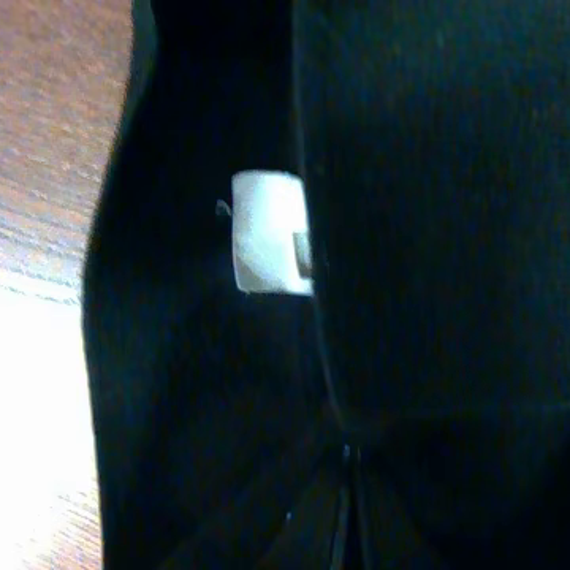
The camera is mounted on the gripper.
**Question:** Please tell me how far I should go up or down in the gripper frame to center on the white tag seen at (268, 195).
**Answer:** Up 3.6 cm

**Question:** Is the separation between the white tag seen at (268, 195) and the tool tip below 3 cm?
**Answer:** Nope

